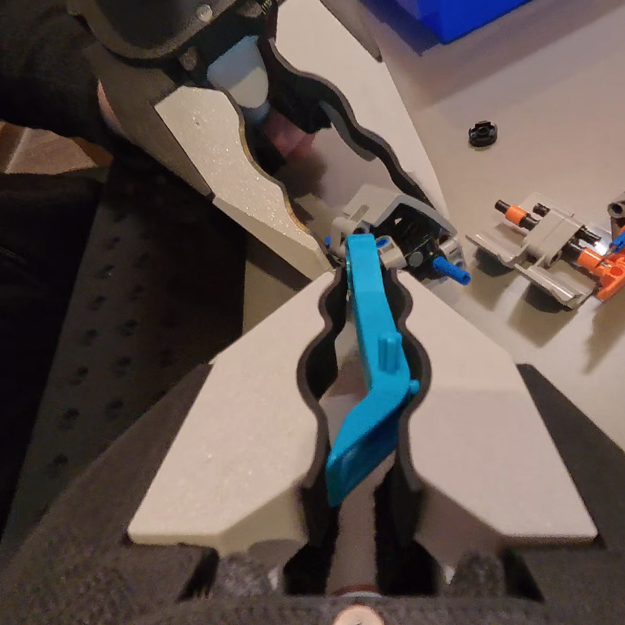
**Need depth of the point at (97,130) from the camera. Give it in m.**
approximately 0.313 m

**how far apart the point at (276,417) and the point at (61,467)
Give it in m.**
approximately 0.174 m

**Next, the distance between the point at (70,232) and the point at (48,388). Give it in m.**
approximately 0.099 m

**What depth would a depth sensor at the camera report for the point at (445,89) in m?**
approximately 0.286 m

**Report the depth value at the point at (538,589). Give it in m.**
approximately 0.054 m

**I want the one farther from the camera, the point at (70,232) or the point at (61,467).**
the point at (70,232)

**Find how much deeper the point at (48,388) is than the point at (276,417) in this image. Give it in m.**
approximately 0.160 m

**What's the 3D distance the point at (538,589) to the point at (97,130) in m?**
approximately 0.339 m

